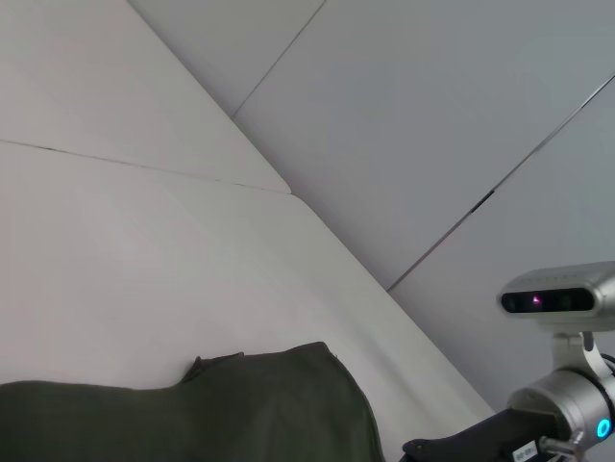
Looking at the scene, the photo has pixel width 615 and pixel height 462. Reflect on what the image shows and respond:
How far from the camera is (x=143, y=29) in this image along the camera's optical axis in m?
1.00

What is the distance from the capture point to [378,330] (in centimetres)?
70.0

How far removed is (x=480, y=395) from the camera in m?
0.86

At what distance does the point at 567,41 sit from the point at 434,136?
0.21 m

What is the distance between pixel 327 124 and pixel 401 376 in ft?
1.50

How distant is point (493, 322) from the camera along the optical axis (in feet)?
2.81

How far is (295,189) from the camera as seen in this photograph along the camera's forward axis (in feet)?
3.19

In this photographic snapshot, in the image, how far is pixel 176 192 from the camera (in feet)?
1.92

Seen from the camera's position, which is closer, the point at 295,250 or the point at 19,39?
the point at 19,39

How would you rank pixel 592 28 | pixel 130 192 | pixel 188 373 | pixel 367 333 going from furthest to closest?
pixel 592 28, pixel 367 333, pixel 130 192, pixel 188 373

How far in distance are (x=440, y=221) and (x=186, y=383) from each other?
0.61m

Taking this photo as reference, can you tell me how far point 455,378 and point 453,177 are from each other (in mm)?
292

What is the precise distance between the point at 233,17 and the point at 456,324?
62.2 cm

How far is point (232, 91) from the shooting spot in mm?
1009

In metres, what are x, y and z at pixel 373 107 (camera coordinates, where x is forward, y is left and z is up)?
(0.914, -0.113, 0.200)

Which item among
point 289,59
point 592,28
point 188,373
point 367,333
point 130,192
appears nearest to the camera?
point 188,373

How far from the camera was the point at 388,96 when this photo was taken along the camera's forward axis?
903mm

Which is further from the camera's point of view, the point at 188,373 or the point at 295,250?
the point at 295,250

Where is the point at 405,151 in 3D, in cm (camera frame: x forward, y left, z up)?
(89.9, -16.0, 12.9)

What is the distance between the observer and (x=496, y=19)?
83.7 centimetres

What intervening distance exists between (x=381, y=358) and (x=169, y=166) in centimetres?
30.7

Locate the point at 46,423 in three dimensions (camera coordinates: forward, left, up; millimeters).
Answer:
(275, 118, -87)

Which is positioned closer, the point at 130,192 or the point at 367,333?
the point at 130,192
